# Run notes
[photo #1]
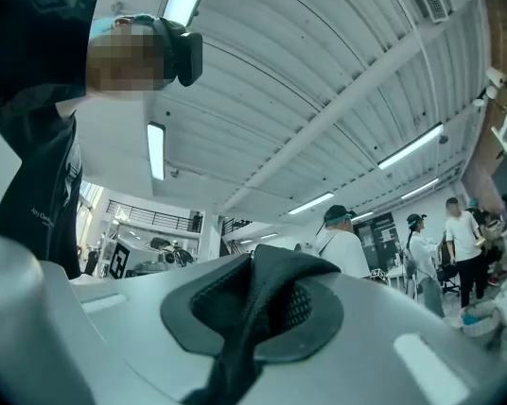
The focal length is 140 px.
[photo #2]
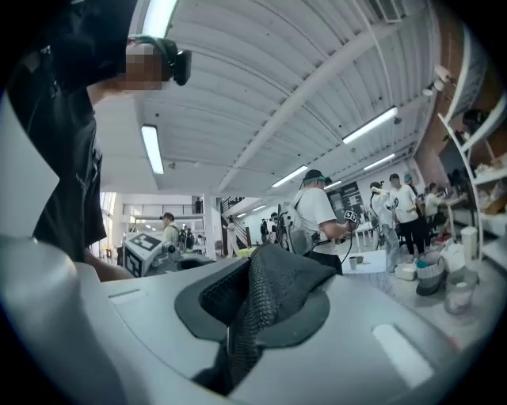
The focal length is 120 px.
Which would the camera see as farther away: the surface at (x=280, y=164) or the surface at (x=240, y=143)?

surface at (x=280, y=164)

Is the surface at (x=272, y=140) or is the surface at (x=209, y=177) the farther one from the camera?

surface at (x=209, y=177)

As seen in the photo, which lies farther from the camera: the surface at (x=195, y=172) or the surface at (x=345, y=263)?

surface at (x=195, y=172)

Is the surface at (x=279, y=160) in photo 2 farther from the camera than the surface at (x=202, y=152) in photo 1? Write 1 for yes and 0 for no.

1

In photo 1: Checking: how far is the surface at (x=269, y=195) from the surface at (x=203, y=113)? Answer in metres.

2.43

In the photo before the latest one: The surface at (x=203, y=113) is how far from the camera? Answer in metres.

1.52

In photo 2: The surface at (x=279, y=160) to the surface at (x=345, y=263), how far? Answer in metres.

2.70

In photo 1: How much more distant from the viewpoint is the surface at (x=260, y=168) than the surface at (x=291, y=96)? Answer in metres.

1.26

